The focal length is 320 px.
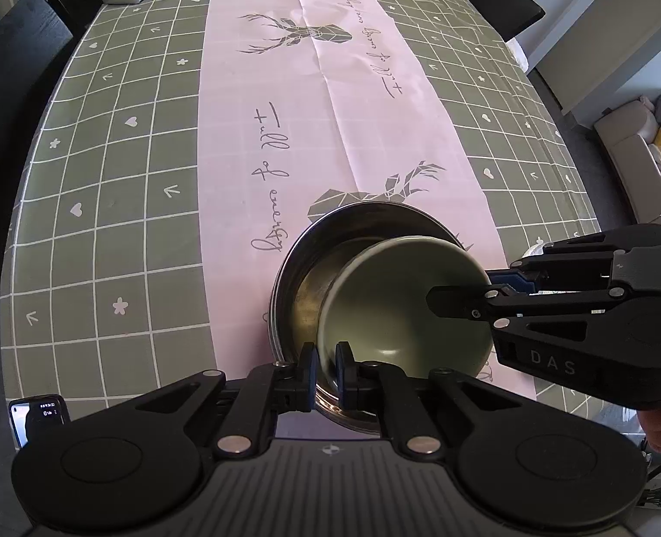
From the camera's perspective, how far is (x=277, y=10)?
368mm

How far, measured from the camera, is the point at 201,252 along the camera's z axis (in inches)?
9.81

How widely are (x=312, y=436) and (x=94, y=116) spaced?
1.280 feet

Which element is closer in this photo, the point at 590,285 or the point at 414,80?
the point at 590,285

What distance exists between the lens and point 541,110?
1.489 feet

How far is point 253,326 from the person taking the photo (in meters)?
0.243

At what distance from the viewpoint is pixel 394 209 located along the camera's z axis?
0.597 ft

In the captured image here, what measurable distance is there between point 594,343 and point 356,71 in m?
0.389

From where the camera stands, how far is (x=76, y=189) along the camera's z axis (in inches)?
9.21

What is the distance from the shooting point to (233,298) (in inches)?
9.64

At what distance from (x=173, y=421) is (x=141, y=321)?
195 mm

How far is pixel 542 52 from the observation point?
1.089m

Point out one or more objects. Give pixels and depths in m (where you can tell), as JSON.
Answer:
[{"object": "larger steel bowl", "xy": [302, 261], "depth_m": 0.172}, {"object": "green ceramic bowl", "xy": [397, 305], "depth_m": 0.181}, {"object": "phone", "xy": [37, 417]}]

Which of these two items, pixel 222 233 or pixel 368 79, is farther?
pixel 368 79

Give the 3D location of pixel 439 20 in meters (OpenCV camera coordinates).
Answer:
(0.213, -0.486, 0.468)

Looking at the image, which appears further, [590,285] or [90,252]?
[90,252]

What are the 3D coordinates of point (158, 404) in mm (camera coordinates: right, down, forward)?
(-47, 37, 73)

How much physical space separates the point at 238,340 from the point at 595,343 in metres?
0.226
